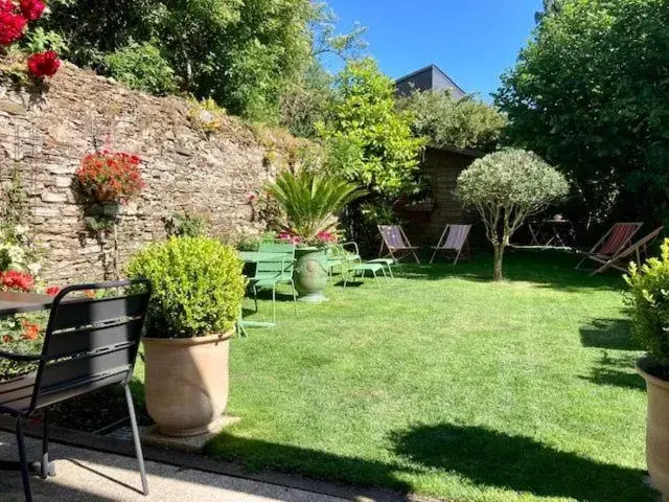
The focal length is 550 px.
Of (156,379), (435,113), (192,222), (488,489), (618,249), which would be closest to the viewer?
(488,489)

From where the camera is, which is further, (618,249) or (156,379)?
(618,249)

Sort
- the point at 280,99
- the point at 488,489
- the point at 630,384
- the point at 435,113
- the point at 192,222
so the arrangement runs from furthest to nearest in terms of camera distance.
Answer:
the point at 435,113
the point at 280,99
the point at 192,222
the point at 630,384
the point at 488,489

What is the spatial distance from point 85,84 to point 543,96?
8.48 metres

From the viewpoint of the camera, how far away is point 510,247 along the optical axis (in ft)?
46.8

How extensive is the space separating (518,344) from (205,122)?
17.9 feet

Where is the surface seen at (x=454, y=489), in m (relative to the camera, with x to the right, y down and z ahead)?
(0.50, 1.00, 2.28)

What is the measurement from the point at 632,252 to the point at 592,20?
518 cm

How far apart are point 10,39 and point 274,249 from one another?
11.4 ft

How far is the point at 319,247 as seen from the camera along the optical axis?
7.29m

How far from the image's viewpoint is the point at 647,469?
7.43 feet

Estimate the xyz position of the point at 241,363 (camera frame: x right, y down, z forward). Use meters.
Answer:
(-0.72, 0.88, 4.26)

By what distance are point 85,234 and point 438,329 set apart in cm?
386

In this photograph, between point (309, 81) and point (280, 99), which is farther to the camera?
point (309, 81)

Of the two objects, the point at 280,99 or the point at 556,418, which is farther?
the point at 280,99

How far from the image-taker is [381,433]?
2.90 metres

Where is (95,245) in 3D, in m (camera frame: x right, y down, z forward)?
(-2.64, -0.06, 6.03)

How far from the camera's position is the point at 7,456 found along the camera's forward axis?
2.57 meters

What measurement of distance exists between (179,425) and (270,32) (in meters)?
10.3

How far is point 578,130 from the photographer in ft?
34.1

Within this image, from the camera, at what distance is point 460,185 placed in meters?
8.66

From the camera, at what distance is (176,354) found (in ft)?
8.78

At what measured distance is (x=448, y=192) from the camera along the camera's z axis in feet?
42.6
